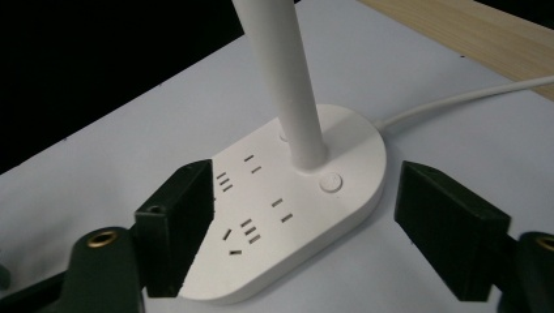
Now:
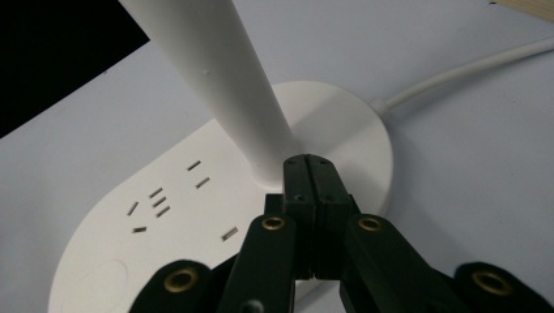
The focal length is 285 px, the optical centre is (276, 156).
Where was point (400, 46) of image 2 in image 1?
[396, 82]
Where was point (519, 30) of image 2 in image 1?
[478, 78]
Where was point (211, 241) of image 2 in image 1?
[264, 208]
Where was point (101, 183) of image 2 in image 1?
[164, 170]
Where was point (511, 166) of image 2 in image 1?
[464, 170]
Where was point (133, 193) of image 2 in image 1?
hidden
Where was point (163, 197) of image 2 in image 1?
[227, 178]
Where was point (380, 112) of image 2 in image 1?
[380, 129]
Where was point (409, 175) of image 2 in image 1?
[397, 173]
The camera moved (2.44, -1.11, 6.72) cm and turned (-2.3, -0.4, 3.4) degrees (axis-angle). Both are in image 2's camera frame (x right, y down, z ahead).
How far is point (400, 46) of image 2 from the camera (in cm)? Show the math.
Same point in image 1: (396, 82)
Lens distortion: small
Without the rotation = (396, 82) rotated by (2.3, 0.4, -3.4) degrees = (395, 62)
Shift in y = 62 - 46 = 16 px
Pixels from centre = 62 - 156 = -94 px
Depth = (focal length * move down - pixels from centre * move ahead) / shift = (285 * (-1.11) - (-94) * 6.72) / 16 = (-316.35 - (-631.68)) / 16 = 315.33 / 16 = 19.7 cm
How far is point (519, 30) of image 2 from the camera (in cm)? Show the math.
Same point in image 1: (478, 78)
Lens distortion: small
Without the rotation = (478, 78) rotated by (2.3, 0.4, -3.4) degrees = (478, 53)
Shift in x = 478 - 519 = -41 px
Pixels from centre = 478 - 276 = 202 px
Depth = (focal length * move right - pixels from centre * move ahead) / shift = (285 * 2.44 - 202 * 6.72) / (-41) = (695.4 - 1357.44) / (-41) = -662.04 / (-41) = 16.1 cm
